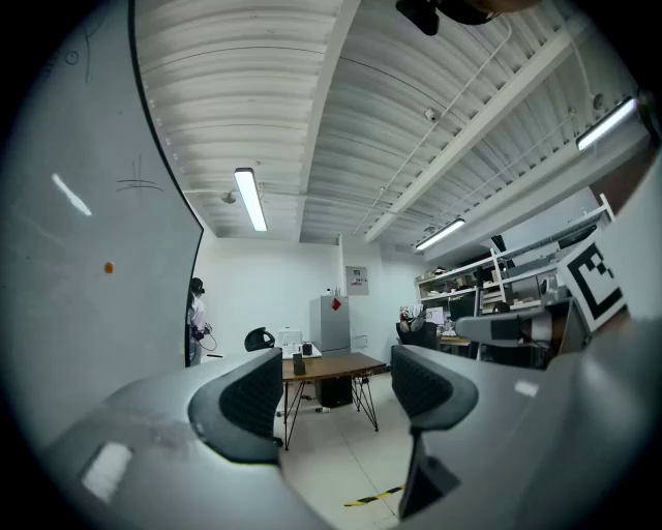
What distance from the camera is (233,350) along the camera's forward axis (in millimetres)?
2213

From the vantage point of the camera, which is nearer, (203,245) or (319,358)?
(319,358)

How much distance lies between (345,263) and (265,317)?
1.76 meters

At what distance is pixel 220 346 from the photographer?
217.1 cm

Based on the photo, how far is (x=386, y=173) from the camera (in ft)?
5.75

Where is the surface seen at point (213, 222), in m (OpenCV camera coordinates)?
(-2.295, -0.873, 2.487)

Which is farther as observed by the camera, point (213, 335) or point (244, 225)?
point (244, 225)

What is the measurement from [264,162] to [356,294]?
2490 millimetres

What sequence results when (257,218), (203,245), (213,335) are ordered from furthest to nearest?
(203,245) → (213,335) → (257,218)

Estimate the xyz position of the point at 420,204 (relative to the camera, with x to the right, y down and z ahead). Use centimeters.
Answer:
(143.0, -105.0, 229.2)

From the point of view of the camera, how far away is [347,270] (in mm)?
2934

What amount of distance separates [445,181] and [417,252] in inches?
89.99

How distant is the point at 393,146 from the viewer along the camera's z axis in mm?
1381

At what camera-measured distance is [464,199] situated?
6.668 feet

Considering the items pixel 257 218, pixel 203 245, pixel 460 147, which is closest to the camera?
pixel 460 147

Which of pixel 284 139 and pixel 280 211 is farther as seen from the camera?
pixel 280 211

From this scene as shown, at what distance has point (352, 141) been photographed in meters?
1.35

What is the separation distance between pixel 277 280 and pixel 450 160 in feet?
10.06

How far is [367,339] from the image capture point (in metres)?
2.64

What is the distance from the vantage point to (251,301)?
252.8cm

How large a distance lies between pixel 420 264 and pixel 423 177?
8.522ft

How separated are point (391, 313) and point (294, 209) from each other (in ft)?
9.07

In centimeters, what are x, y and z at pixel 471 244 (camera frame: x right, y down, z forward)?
(306.0, -51.3, 281.4)
